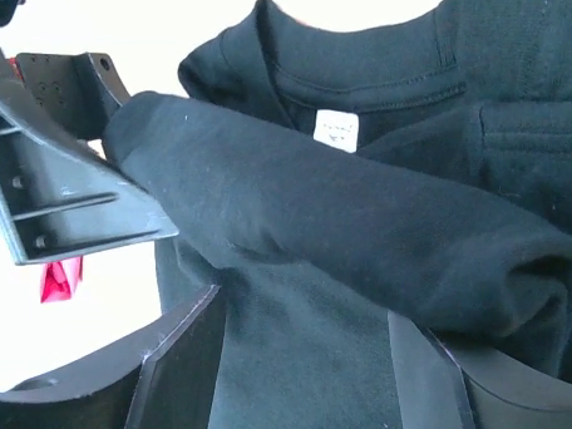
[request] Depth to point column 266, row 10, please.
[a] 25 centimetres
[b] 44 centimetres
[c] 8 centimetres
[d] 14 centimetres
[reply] [a]
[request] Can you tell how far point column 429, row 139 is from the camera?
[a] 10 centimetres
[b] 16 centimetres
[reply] [b]
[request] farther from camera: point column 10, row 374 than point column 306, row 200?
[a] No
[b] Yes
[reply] [b]
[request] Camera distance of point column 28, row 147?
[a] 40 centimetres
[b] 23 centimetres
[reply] [b]
